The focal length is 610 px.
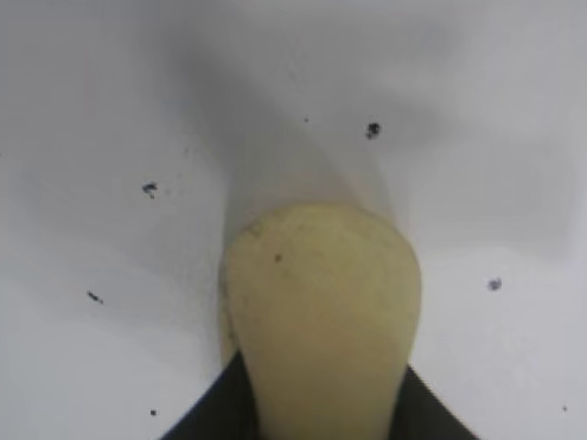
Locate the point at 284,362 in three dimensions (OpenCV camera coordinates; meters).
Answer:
(-0.001, 0.022, 0.096)

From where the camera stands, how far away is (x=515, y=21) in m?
0.11

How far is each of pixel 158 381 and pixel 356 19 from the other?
0.299 ft

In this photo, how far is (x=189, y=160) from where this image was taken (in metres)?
0.12

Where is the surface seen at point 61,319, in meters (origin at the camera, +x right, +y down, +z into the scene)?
(-0.051, 0.022, 0.138)

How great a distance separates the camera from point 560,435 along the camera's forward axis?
0.467 ft

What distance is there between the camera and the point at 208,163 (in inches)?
4.76

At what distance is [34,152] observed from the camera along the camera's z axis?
0.12 m

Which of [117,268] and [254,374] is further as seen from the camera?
[117,268]

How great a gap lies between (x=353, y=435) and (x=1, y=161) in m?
0.09

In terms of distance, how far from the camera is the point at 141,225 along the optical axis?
12.7 centimetres

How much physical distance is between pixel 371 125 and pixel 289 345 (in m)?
0.05

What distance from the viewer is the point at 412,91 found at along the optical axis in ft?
0.38

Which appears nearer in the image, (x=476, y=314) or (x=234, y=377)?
(x=234, y=377)

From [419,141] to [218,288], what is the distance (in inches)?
2.05

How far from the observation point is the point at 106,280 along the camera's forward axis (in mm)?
133

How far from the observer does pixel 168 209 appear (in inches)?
4.93

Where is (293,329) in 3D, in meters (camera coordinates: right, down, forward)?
(0.000, 0.018, 0.098)

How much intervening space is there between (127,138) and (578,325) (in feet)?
0.34
